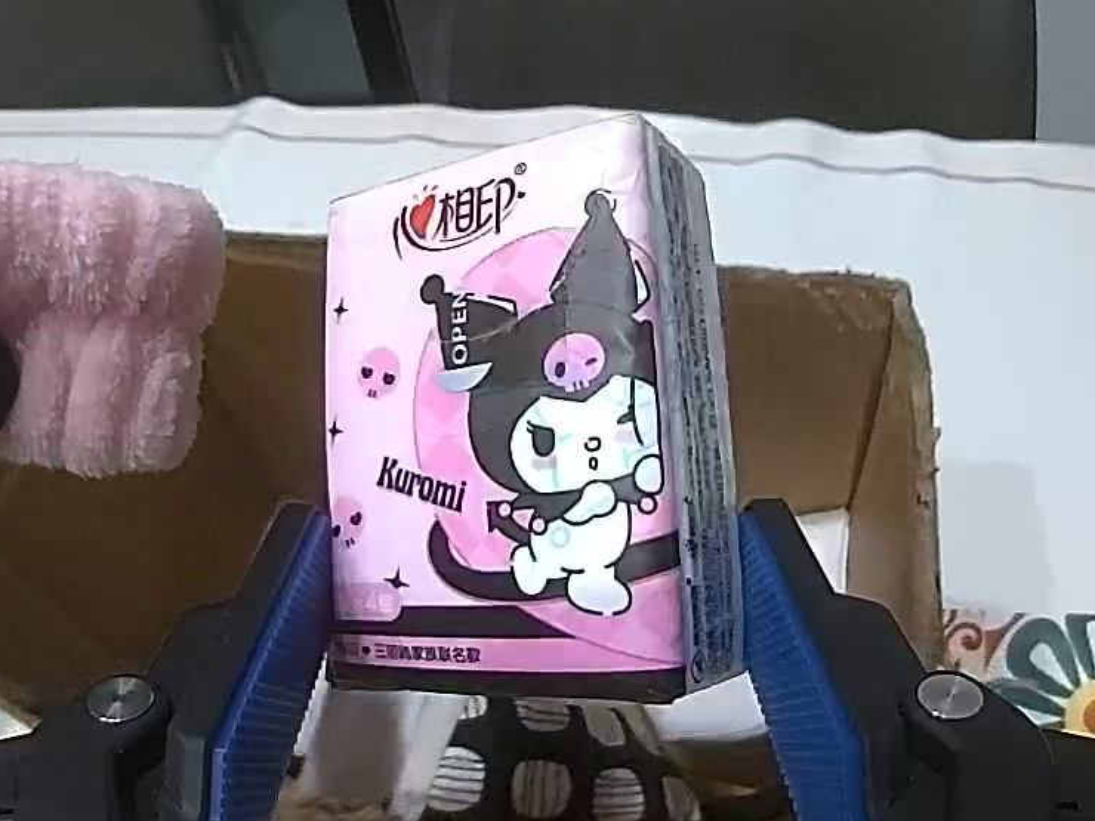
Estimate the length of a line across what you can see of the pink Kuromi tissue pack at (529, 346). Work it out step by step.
Real size ≈ 6.9 cm
Endpoints: (525, 146), (537, 694)
Size in pixels = √((537 - 525)² + (694 - 146)²) = 548 px
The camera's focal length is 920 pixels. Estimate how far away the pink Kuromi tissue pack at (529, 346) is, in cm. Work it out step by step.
Depth = focal length · real size / size in pixels = 920 · 6.9 / 548 = 11.6 cm
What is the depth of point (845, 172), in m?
0.474
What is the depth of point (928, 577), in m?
0.155
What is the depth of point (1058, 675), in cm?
26.3
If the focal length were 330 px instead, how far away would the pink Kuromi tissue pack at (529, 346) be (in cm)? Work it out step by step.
Depth = focal length · real size / size in pixels = 330 · 6.9 / 548 = 4.2 cm
